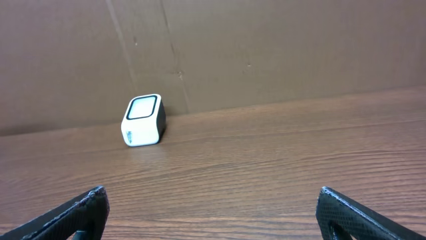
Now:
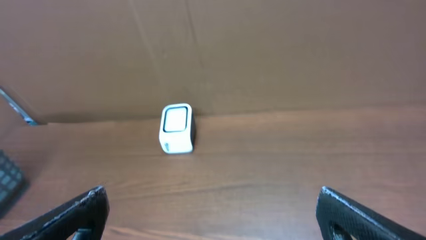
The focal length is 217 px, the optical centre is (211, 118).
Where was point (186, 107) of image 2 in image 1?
[155, 96]
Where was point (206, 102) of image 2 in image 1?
[179, 98]
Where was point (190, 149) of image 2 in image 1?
[156, 140]
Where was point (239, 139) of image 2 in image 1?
[213, 128]
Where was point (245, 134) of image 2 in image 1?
[220, 124]
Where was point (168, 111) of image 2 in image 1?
[135, 100]
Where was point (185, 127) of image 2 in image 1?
[151, 113]
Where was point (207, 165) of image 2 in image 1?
[174, 152]
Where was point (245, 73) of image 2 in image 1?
[219, 60]
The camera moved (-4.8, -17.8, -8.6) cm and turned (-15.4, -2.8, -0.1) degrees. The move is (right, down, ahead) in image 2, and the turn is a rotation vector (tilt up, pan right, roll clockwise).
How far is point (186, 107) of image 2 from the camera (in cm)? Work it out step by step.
In image 1: (155, 96)
Lens distortion: small
Without the rotation = (155, 96) rotated by (15.4, 2.8, 0.1) degrees = (163, 34)
Shift in y = 34 - 107 = -73 px
Pixels from centre = 34 - 118 = -84 px
Depth = (focal length · move down - pixels from centre · move ahead) / shift = (217 · (-17.8) - (-84) · (-8.6)) / (-73) = (-3862.6 - 722.4) / (-73) = -4585 / (-73) = 62.8 cm
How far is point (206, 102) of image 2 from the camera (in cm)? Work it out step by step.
In image 1: (179, 98)
Lens distortion: small
Without the rotation = (179, 98) rotated by (15.4, 2.8, 0.1) degrees = (188, 36)
Shift in y = 36 - 102 = -66 px
Pixels from centre = 36 - 118 = -82 px
Depth = (focal length · move down - pixels from centre · move ahead) / shift = (217 · (-17.8) - (-82) · (-8.6)) / (-66) = (-3862.6 - 705.2) / (-66) = -4567.8 / (-66) = 69.2 cm
